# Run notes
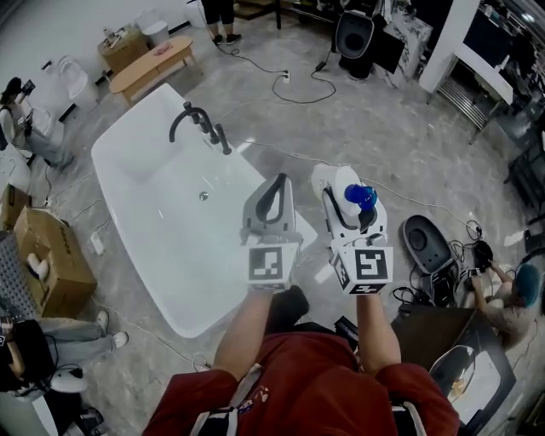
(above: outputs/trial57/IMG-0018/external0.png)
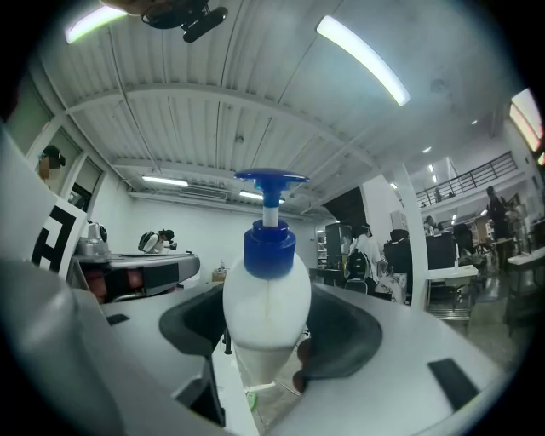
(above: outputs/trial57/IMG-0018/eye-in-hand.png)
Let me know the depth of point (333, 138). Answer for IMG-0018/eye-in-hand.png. 5ft.
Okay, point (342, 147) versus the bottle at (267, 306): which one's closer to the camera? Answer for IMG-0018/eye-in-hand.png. The bottle at (267, 306), by the look of it.
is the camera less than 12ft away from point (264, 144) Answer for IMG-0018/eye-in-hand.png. Yes
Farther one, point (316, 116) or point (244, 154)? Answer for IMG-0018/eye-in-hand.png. point (244, 154)
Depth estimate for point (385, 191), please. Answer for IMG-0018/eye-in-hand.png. Looks like 10ft.
